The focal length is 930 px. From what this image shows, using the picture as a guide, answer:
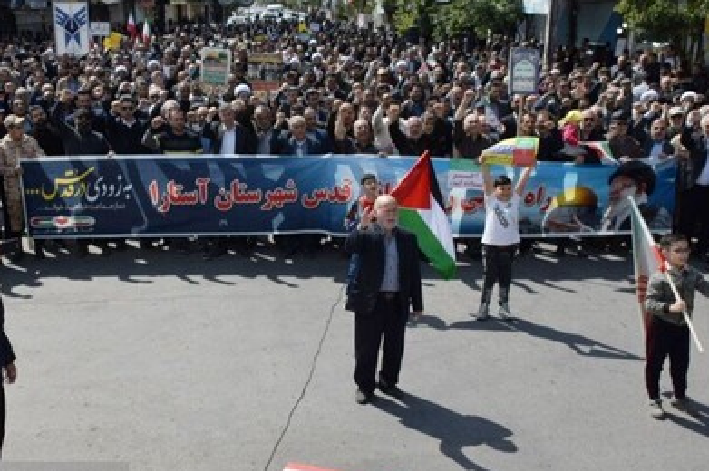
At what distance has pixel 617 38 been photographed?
97.6 ft

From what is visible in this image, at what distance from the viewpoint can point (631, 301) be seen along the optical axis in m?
10.8

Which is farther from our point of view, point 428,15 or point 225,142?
point 428,15

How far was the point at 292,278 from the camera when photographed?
11.5 meters

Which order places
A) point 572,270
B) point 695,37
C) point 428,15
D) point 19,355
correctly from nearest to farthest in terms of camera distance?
1. point 19,355
2. point 572,270
3. point 695,37
4. point 428,15

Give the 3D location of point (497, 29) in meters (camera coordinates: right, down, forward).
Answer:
(4.77, -6.86, 31.79)

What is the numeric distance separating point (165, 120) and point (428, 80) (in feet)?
33.4

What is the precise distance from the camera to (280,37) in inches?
1832

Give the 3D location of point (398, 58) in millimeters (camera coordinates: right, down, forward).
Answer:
(1326, -5449, 29156)

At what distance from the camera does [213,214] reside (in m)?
12.4

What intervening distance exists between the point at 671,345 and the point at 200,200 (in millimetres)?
6703

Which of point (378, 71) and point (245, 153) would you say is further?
point (378, 71)

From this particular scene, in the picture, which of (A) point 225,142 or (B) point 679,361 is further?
(A) point 225,142

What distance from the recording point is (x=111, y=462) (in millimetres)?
6708

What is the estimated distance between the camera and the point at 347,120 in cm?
1292

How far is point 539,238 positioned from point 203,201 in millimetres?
4543

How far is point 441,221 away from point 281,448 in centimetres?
356

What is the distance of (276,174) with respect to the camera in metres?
12.3

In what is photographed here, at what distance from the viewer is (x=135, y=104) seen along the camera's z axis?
13577mm

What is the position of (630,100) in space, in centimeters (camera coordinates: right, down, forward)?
(495, -242, 1715)

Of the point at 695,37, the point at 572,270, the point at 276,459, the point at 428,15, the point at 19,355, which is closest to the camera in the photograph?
the point at 276,459

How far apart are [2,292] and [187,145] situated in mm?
3335

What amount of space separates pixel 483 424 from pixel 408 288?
4.33ft
